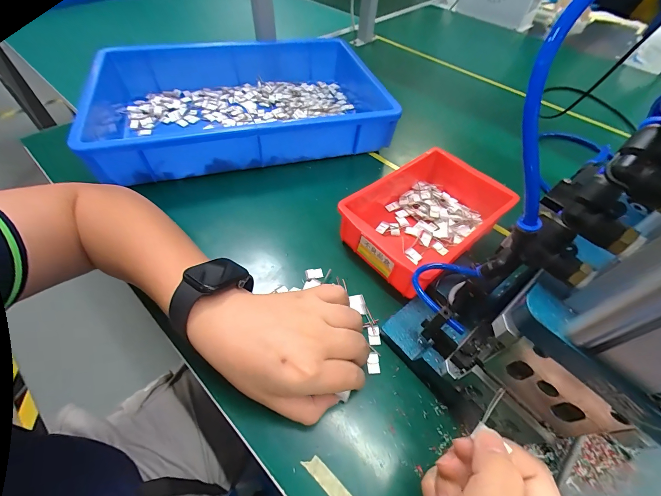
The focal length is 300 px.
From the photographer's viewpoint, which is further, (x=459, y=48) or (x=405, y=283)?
(x=459, y=48)

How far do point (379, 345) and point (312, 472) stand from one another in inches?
4.85

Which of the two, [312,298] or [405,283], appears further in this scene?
[405,283]

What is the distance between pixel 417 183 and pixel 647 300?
34.8cm

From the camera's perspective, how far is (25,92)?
88.1cm

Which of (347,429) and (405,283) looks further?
(405,283)

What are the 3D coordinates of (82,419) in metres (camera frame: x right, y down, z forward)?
(-0.341, 0.236, 0.409)

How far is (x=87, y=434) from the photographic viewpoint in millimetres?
392

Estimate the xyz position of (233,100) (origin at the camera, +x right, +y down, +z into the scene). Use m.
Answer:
(-0.176, -0.268, 0.542)

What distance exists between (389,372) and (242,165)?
1.117ft

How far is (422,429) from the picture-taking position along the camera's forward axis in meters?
0.264

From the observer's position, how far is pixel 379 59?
0.767 metres

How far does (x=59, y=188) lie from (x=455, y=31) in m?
1.293

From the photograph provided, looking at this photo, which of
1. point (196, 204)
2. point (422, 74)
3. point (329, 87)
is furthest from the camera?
point (422, 74)

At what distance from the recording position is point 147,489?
34.0 centimetres

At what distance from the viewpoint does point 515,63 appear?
103.1 centimetres

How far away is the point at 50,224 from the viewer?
0.863 ft

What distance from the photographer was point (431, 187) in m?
0.437

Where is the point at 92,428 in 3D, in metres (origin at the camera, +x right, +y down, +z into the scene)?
(-0.320, 0.243, 0.401)

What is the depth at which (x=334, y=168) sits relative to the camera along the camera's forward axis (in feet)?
1.544

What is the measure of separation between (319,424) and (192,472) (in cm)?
27.2

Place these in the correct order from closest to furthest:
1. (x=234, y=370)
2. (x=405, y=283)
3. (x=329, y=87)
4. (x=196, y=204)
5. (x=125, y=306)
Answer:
(x=234, y=370)
(x=405, y=283)
(x=196, y=204)
(x=329, y=87)
(x=125, y=306)

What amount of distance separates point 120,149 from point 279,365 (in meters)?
0.321
